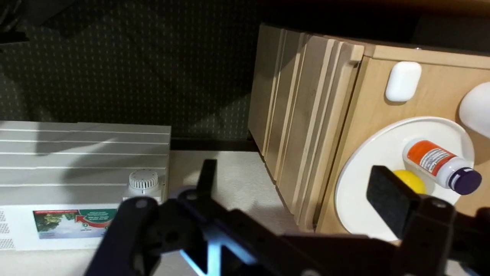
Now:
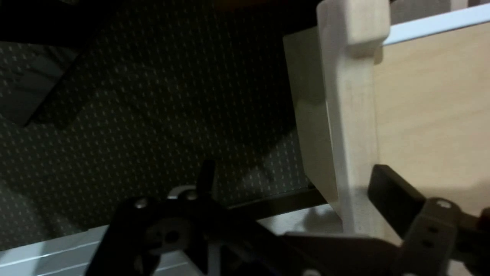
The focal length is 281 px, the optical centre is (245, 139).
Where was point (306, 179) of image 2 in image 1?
[247, 133]
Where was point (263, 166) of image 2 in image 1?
[219, 114]
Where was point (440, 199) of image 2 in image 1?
on the gripper
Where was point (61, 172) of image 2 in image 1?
[55, 73]
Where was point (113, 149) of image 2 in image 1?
[105, 67]
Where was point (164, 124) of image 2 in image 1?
[152, 60]
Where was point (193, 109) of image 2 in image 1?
[179, 56]
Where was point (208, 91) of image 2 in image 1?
[194, 45]
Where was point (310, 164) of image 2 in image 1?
[253, 119]
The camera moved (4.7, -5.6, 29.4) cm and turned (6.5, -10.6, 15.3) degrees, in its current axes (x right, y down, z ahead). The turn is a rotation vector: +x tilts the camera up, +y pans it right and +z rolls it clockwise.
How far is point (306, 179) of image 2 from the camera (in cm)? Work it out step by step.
Same point in image 1: (247, 133)
Lens distortion: small
With the camera's turn undone = (247, 133) rotated by (-6.5, 10.6, -15.3) degrees = (302, 157)
Shift in y = 157 - 179 = -22 px
Pixels from centre = 157 - 139 = 18 px
Depth = (focal length * move down - pixels from centre * move ahead) / shift = (281 * (-5.6) - 18 * 29.4) / (-22) = (-1573.6 - 529.2) / (-22) = -2102.8 / (-22) = 95.6 cm
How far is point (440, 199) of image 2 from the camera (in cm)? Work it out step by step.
Same point in image 1: it moves with the camera, so can't triangulate
Depth by eye ≈ 11.9 cm
